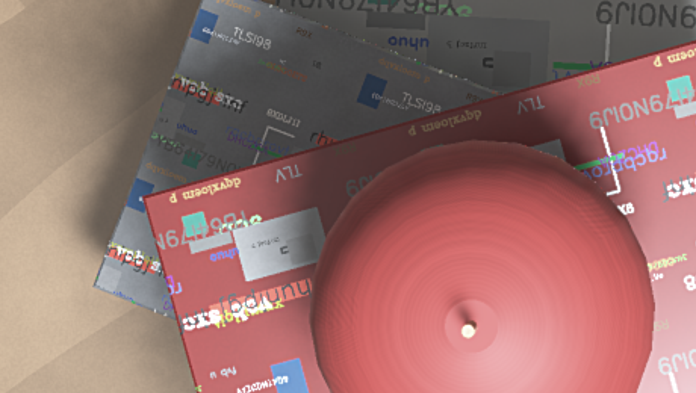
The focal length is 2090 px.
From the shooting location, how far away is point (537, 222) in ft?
1.418

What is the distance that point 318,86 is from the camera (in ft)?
1.896

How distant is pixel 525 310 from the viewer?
1.401 ft

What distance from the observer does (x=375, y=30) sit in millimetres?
606

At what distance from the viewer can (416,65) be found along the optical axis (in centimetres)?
57.4

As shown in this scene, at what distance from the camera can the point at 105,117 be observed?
62.7 centimetres

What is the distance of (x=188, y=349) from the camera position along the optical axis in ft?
1.662
